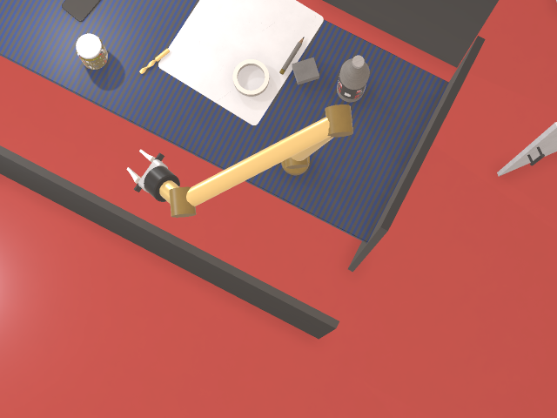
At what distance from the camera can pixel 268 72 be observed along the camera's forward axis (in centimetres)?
330.1

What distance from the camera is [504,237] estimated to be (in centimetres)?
405.3

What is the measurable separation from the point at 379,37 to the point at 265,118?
0.978 m

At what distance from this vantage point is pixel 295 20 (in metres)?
3.345

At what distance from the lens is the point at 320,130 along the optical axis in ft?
9.137

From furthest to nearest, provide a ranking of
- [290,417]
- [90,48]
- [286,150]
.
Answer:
1. [290,417]
2. [90,48]
3. [286,150]

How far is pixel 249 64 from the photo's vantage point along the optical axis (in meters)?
3.310

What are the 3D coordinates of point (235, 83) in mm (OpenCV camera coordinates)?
(-118, -344, 3296)

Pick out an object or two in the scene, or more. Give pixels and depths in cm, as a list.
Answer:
- bottle (352, 79): 310.8 cm
- jar (91, 51): 320.9 cm

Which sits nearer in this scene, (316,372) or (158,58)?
(158,58)

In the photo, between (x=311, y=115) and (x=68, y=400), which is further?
(x=68, y=400)

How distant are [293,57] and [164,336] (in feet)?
3.812

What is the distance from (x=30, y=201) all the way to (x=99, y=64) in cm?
92.3

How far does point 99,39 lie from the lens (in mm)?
3215

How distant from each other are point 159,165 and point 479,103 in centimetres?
153.6

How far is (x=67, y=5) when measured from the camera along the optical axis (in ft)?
10.953

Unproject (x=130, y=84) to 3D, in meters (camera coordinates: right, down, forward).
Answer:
(-0.409, -0.342, 3.319)

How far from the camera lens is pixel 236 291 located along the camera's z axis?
3676 mm
